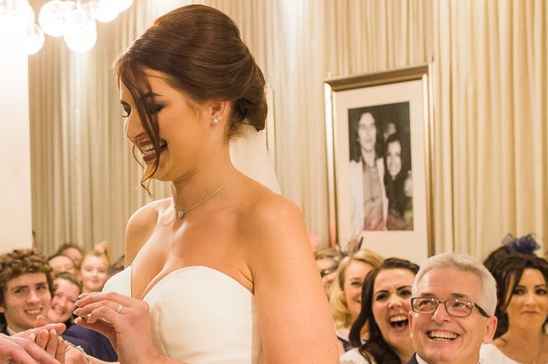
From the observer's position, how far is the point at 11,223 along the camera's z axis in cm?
479

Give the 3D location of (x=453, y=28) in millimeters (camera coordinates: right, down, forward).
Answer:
(1139, -981, 7211)

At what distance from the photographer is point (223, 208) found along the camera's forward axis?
7.96 ft

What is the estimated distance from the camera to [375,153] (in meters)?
7.66

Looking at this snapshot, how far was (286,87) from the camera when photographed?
27.0 feet

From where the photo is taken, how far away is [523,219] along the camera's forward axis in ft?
22.3

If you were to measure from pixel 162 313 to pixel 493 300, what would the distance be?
4.31 ft

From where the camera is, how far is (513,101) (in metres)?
6.87

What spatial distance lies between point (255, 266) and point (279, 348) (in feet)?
0.61

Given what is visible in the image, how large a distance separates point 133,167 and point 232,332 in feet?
23.9

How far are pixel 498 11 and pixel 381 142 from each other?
1197mm

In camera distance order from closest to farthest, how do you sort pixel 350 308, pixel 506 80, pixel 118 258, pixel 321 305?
pixel 321 305
pixel 350 308
pixel 506 80
pixel 118 258

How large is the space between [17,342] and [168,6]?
764cm

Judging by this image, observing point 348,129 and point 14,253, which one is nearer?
point 14,253

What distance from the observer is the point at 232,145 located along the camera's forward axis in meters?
2.55

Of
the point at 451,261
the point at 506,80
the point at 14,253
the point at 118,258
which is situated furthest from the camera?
the point at 118,258

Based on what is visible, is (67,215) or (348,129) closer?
(348,129)

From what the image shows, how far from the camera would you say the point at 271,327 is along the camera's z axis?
2259 millimetres

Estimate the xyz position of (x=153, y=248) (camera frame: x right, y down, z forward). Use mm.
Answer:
(-286, 160, 2584)

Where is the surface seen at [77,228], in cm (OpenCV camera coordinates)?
(-185, 43, 1011)

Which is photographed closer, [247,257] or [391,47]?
[247,257]

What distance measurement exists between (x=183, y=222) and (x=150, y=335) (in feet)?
1.21

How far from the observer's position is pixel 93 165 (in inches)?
393
